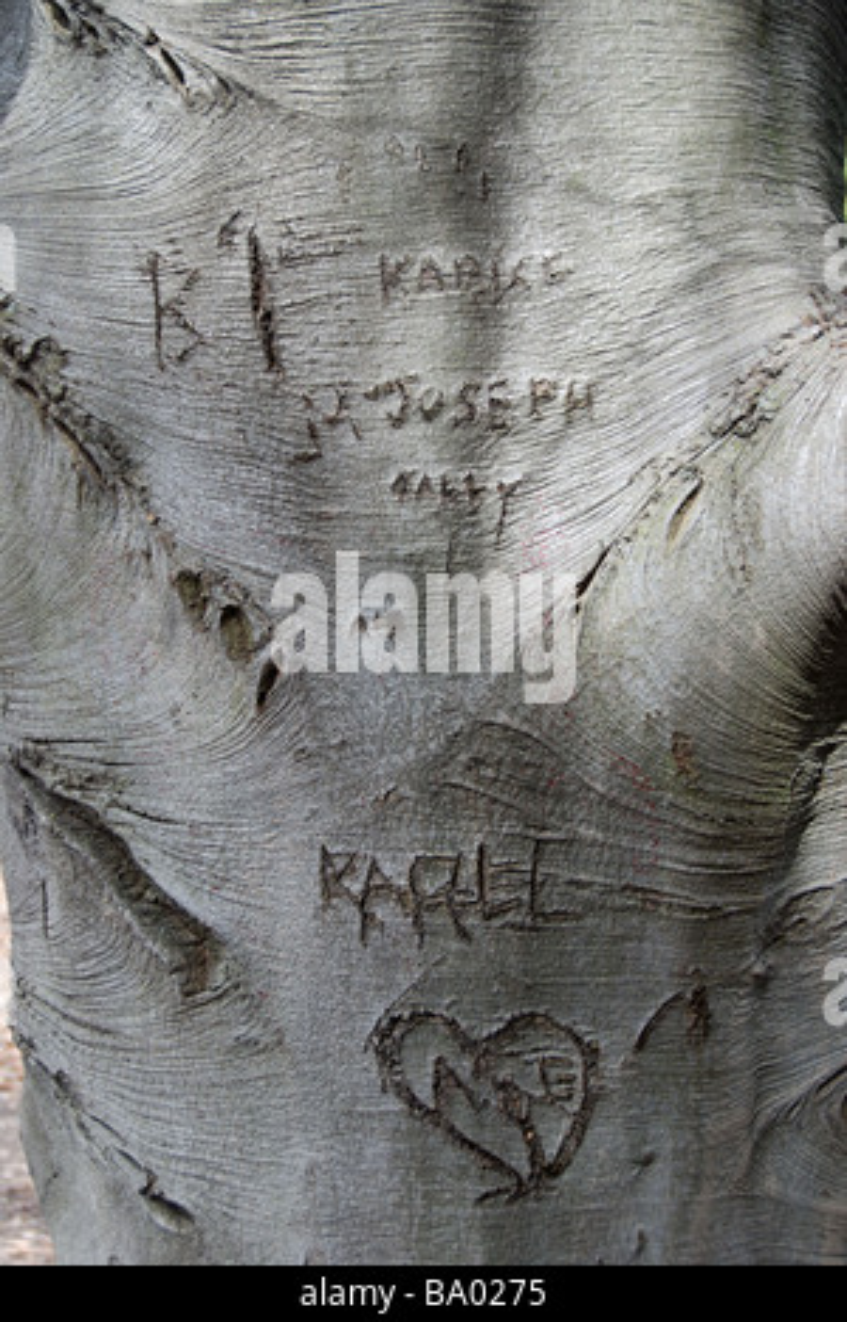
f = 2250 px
The carved heart lies at roughly four feet from the camera.
The distance from the camera to the point at [227, 137] is four feet.
The vector from the carved heart at [495, 1091] to the point at [227, 137] has a length of two feet.
Going straight from the point at [351, 716] to the point at [786, 944] covers one foot.
The image puts the point at [698, 987] at a depth of four feet.
Relative to the camera, the point at [351, 716] sits at a depth of four feet.
